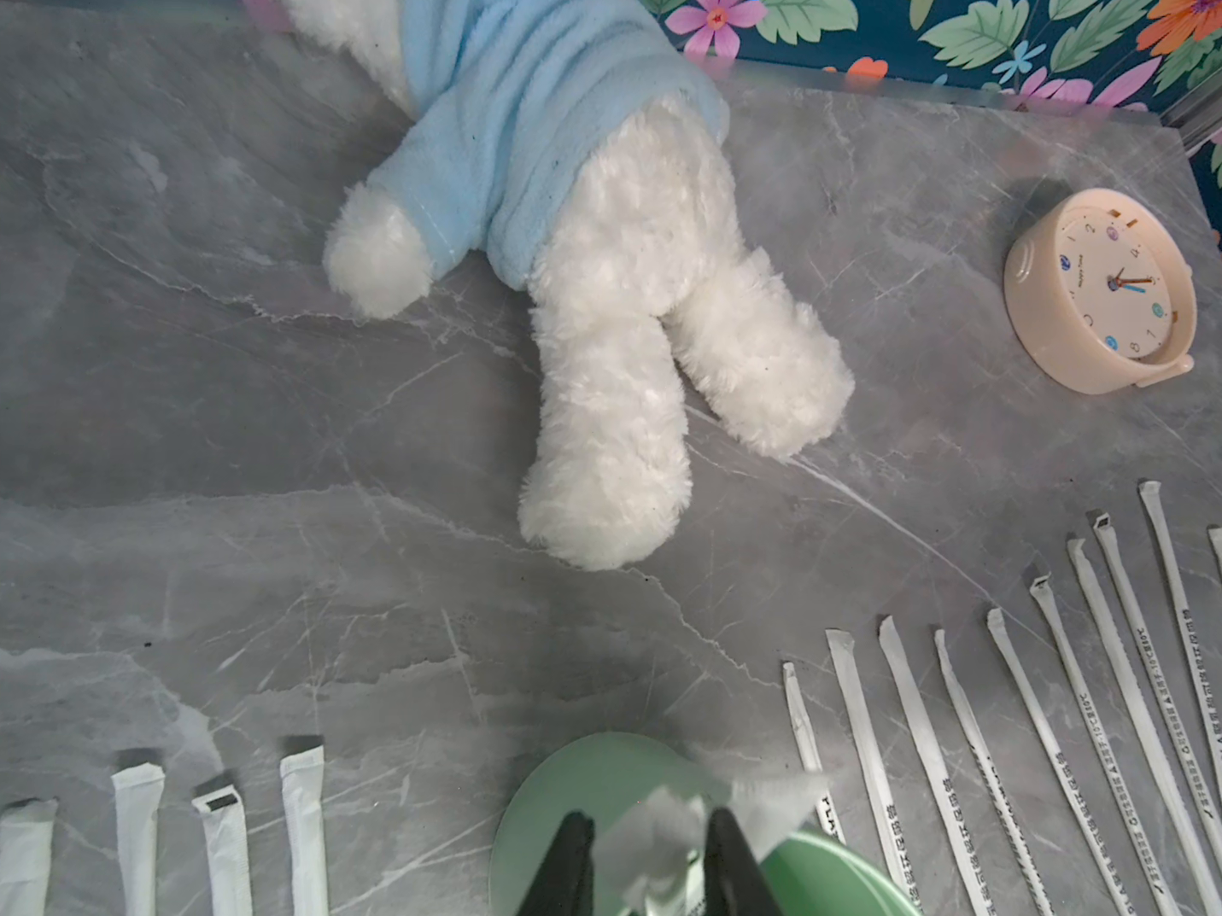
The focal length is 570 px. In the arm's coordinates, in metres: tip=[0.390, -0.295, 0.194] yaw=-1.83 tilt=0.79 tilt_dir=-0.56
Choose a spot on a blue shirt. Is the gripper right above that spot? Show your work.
Blue shirt: at (527, 75)
Spot straight below the gripper: (543, 744)
Offset right in the picture ≈ -0.029 m
Offset up in the picture ≈ 0.223 m
Picture right, in the arm's axes = (cos(yaw), sin(yaw)) = (cos(-1.83), sin(-1.83)) = (-0.256, -0.967)
Picture up, in the arm's axes = (-sin(yaw), cos(yaw)) = (0.967, -0.256)
Move = offset right × picture right + offset up × picture up = -0.029 × (-0.256, -0.967) + 0.223 × (0.967, -0.256) = (0.223, -0.029) m
New position = tip + move = (0.390, -0.295) + (0.223, -0.029) = (0.613, -0.324) m
Distance to move = √(0.223² + (-0.029)²) = 0.225 m
Lined up (within 0.02 m)? 0.225 ≥ 0.02, so no
